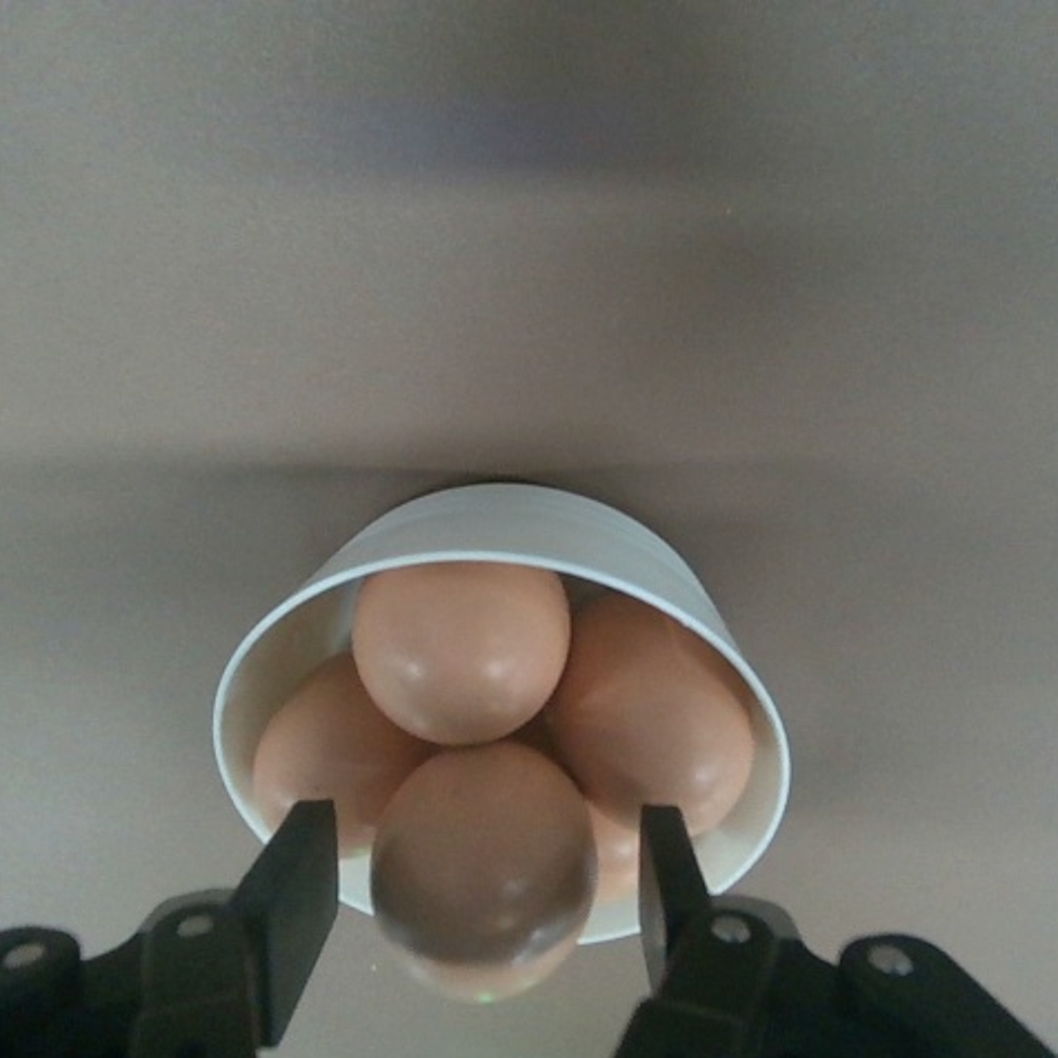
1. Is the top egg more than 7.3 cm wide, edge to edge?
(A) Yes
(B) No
(B) No
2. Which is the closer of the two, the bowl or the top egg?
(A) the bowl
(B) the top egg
(B) the top egg
